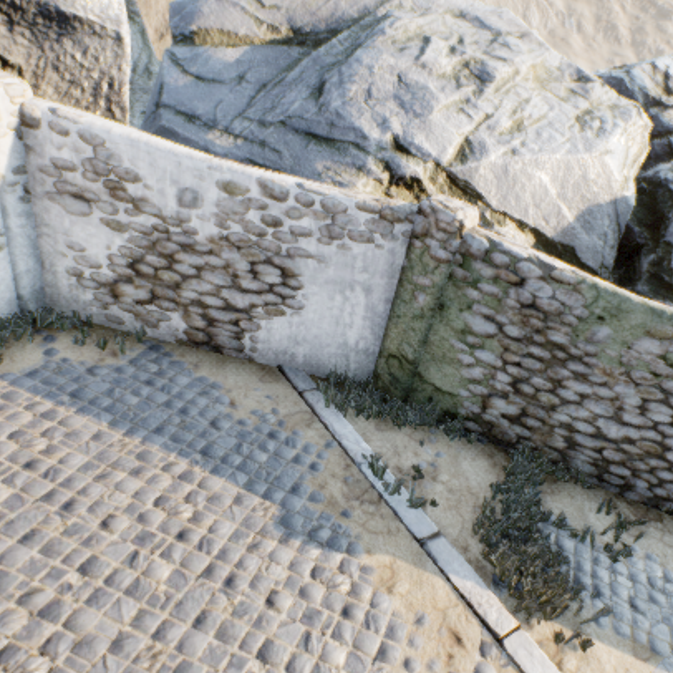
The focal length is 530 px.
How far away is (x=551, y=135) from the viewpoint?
30.2 feet

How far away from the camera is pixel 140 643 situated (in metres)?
4.81

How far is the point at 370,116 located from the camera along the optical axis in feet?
29.1

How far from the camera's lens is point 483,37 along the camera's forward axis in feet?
37.6

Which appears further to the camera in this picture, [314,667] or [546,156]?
[546,156]

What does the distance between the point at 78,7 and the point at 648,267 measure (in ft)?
31.7

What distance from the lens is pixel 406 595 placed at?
5606mm

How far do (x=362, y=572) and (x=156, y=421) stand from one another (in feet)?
11.3

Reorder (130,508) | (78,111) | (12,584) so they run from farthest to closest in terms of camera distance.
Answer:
1. (78,111)
2. (130,508)
3. (12,584)

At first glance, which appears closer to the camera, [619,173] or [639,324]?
[639,324]

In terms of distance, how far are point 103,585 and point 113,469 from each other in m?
1.58

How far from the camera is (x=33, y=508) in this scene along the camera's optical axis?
5920 mm

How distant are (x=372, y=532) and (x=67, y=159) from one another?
6.34m

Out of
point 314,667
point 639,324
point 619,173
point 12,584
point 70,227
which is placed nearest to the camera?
point 314,667

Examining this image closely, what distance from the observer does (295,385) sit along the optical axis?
8518 millimetres

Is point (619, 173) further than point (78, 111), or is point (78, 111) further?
point (619, 173)

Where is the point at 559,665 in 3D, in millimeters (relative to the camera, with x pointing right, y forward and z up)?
(2408, 5123, -3565)

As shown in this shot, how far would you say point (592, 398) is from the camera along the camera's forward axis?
723 cm

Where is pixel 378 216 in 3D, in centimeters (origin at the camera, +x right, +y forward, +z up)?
(62, 747, 159)

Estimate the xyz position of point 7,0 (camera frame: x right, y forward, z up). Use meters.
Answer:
(-4.29, 8.23, 4.37)

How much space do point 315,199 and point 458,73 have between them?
168 inches

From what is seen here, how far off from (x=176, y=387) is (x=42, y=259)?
9.17 feet

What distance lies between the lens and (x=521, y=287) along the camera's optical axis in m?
7.07
